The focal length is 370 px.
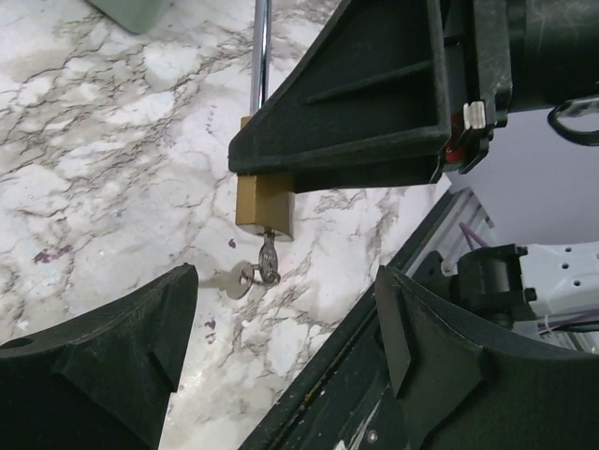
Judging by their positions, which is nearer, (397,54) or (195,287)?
(397,54)

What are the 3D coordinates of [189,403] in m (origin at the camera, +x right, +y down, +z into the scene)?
(-0.089, 0.137, 0.287)

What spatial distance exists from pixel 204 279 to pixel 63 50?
23.4 centimetres

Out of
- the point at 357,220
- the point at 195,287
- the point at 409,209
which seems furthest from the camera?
the point at 409,209

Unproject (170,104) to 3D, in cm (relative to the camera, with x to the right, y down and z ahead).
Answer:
(-13.1, -12.4, 36.2)

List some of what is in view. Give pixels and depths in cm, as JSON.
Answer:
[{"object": "brass padlock", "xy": [263, 208], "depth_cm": 14.8}, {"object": "key", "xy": [268, 255], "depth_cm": 16.4}]

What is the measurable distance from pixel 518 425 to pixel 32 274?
29.5cm

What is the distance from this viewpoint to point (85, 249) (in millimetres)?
277

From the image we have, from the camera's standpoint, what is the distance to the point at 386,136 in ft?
0.384

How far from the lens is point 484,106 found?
0.121 metres

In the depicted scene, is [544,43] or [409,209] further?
[409,209]

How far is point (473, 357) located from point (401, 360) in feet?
0.170

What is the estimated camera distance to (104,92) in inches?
12.78

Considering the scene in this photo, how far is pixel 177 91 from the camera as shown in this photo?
372 millimetres

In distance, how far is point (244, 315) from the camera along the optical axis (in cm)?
34.0

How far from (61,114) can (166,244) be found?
134mm

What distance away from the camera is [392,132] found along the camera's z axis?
0.126 meters

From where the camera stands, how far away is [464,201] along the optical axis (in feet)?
2.211
